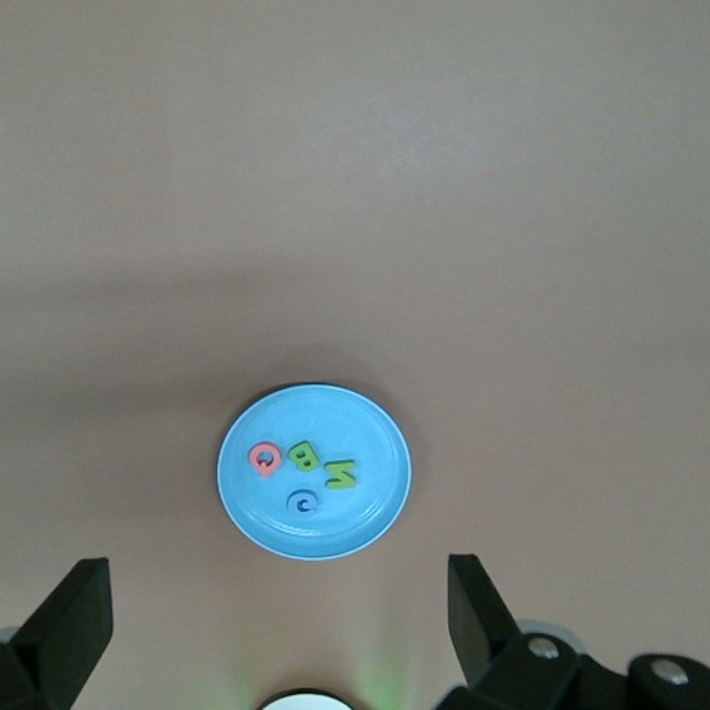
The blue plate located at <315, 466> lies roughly 44 cm from the fingertips.
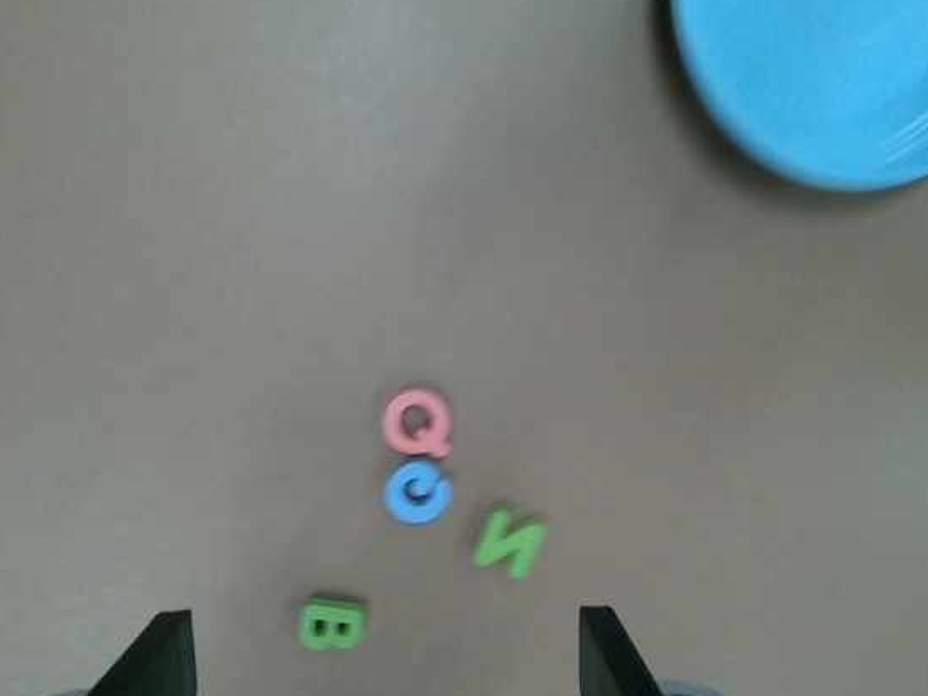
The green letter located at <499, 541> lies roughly 18 cm from the fingertips.
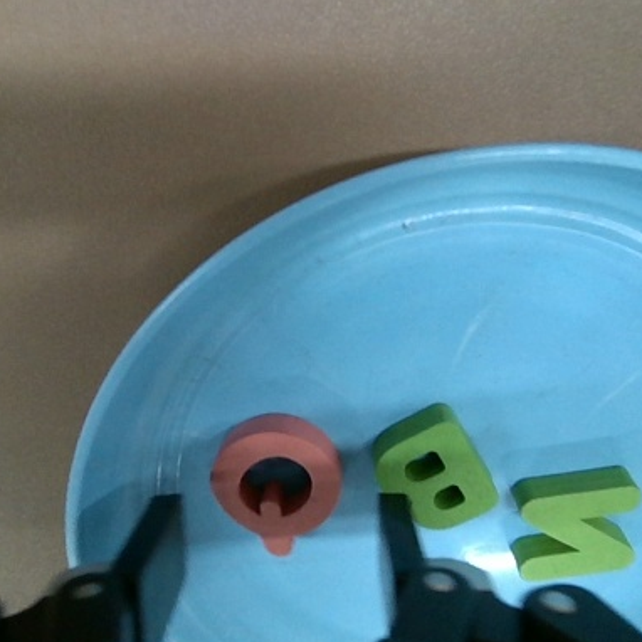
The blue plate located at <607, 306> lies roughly 10 cm from the fingertips.
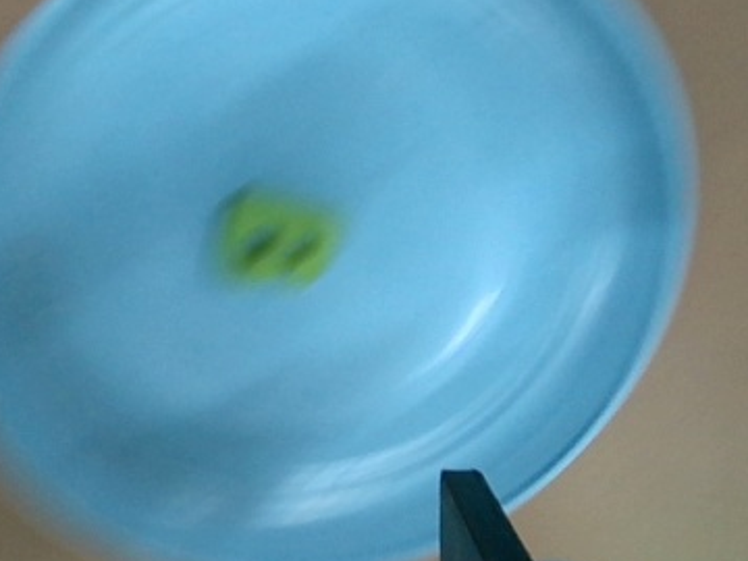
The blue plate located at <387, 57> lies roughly 12 cm from the fingertips.
